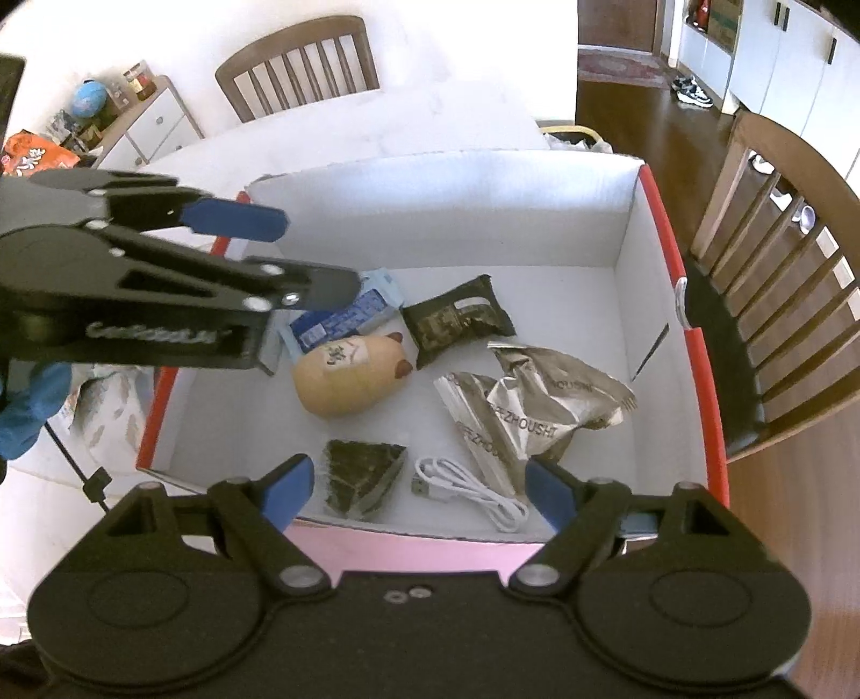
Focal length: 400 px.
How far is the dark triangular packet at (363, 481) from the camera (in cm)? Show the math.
Real span ≈ 4.1 cm
Opposite edges: (327, 478), (394, 484)
Apparent span = sqrt((394 - 327)^2 + (484 - 478)^2) = 67 px
Distance from the camera = focal length * real span / apparent span = 400 * 4.1 / 67 = 24.5 cm
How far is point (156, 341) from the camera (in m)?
0.085
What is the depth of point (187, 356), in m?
0.094
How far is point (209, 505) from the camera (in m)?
0.076
